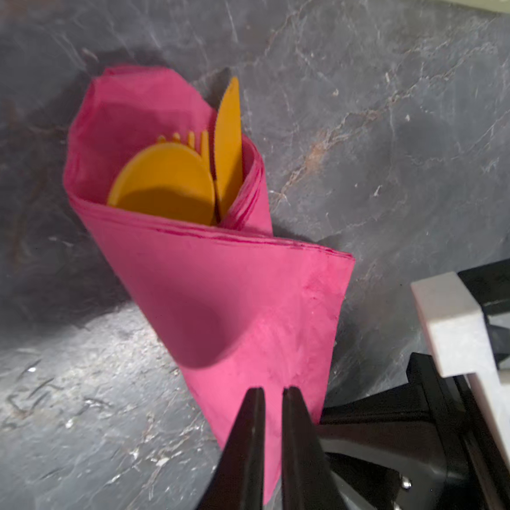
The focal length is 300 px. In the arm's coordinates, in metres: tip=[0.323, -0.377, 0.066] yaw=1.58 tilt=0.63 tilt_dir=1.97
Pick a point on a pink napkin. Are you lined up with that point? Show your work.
Pink napkin: pixel (232, 343)
Where the gripper would land if lowered vertically: (222, 351)
Error right in the image ≈ 0.005 m
Error up in the image ≈ 0.001 m
Image right, in the arm's axes = (cos(yaw), sin(yaw)) = (cos(1.58), sin(1.58)) = (-0.009, 1.000)
Image up, in the arm's axes = (-sin(yaw), cos(yaw)) = (-1.000, -0.009)
Move = error right * image right + error up * image up = 0.005 * (-0.009, 1.000) + 0.001 * (-1.000, -0.009) = (-0.001, 0.005) m
New position = tip + move = (0.323, -0.377) + (-0.001, 0.005) = (0.322, -0.372) m
Length of the move = sqrt((-0.001)^2 + 0.005^2) = 0.005 m
Lined up (within 0.02 m)? 0.005 < 0.02, so yes
